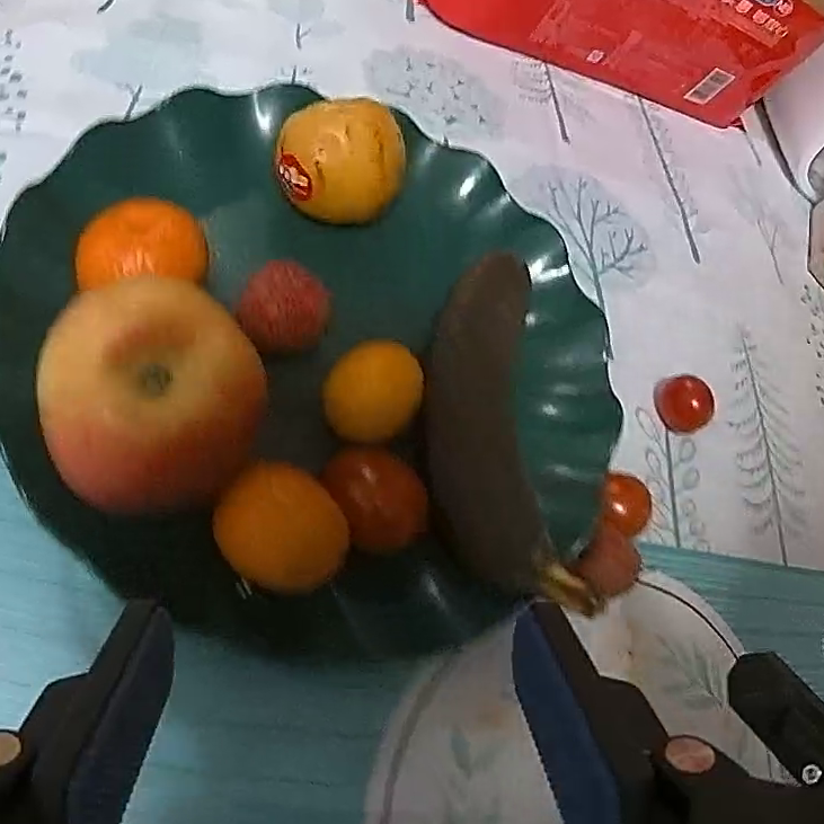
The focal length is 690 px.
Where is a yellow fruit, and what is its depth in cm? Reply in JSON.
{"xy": [372, 392], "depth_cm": 22.4}
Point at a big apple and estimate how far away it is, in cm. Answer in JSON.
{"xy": [153, 387], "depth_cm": 17.8}
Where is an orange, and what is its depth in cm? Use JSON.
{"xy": [141, 235], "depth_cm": 21.6}
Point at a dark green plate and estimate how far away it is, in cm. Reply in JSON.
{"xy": [203, 153], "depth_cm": 27.1}
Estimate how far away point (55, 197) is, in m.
0.235
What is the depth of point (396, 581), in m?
0.225
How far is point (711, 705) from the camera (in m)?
0.254
